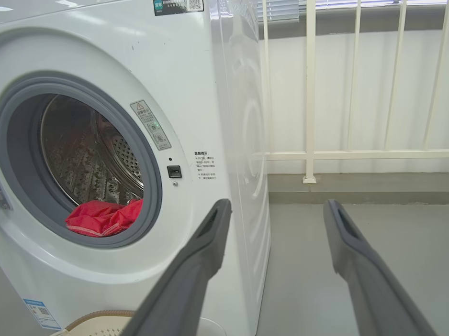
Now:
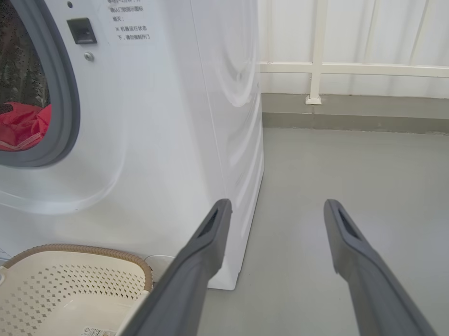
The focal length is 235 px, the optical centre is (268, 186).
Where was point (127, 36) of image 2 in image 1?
[203, 177]
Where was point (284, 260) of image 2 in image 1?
[293, 322]
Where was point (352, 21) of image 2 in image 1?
[334, 121]
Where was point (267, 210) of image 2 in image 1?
[276, 278]
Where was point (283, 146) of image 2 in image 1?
[286, 220]
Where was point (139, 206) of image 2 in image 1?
hidden
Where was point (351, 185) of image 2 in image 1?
hidden
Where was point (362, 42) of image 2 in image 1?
[345, 135]
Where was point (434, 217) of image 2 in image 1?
[421, 278]
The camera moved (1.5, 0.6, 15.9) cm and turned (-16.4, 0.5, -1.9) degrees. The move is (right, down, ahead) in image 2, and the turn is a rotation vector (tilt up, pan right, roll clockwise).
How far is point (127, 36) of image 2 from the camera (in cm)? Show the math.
Same point in image 1: (203, 177)
Lens distortion: small
With the camera's turn undone = (203, 177) rotated by (16.4, -0.5, 1.9) degrees = (199, 104)
Shift in x = 199 - 127 = 72 px
Pixels from centre = 199 - 268 = -69 px
Depth = (focal length * move right - pixels from centre * move ahead) / shift = (235 * 1.5 - (-69) * 15.9) / 72 = (352.5 - (-1097.1)) / 72 = 1449.6 / 72 = 20.1 cm
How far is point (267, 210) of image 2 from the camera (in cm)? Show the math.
Same point in image 1: (276, 278)
Lens distortion: small
With the camera's turn undone = (276, 278) rotated by (16.4, -0.5, 1.9) degrees = (272, 207)
Shift in x = 272 - 267 = 5 px, too small to triangulate
Depth by eye ≈ 68.2 cm
